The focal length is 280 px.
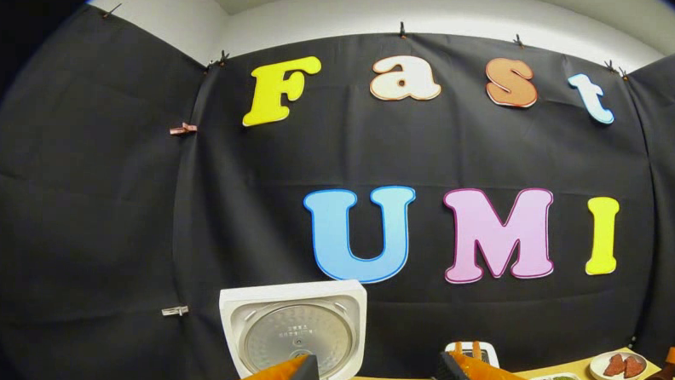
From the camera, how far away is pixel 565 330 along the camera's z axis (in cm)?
52.0

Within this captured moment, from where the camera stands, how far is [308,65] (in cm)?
95.8

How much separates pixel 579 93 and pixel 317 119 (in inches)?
38.97

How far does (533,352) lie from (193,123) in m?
1.552

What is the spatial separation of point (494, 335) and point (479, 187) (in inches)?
20.00

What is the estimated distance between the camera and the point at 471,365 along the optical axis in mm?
97

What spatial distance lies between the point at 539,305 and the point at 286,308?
72.9 centimetres

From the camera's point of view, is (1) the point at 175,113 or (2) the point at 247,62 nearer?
(1) the point at 175,113

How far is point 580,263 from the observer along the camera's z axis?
0.563 meters

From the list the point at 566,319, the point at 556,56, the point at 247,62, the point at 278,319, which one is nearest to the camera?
the point at 278,319

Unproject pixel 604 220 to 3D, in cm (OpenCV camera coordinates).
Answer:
(85.9, 6.4, 56.3)

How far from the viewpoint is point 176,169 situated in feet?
2.970

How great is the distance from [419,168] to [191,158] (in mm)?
818

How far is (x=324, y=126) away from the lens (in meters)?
0.876

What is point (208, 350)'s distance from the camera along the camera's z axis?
0.740 m

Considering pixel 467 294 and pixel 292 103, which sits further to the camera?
pixel 292 103

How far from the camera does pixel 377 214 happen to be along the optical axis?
770mm

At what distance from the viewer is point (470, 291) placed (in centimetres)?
65.0

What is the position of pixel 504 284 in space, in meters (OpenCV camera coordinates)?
(0.478, 0.293, 0.627)

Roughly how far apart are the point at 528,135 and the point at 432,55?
47.7cm

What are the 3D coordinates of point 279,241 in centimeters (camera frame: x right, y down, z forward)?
(-18.3, 17.5, 81.5)

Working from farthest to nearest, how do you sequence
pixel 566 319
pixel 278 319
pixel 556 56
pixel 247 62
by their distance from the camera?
1. pixel 247 62
2. pixel 556 56
3. pixel 566 319
4. pixel 278 319

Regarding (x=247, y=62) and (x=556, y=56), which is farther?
(x=247, y=62)
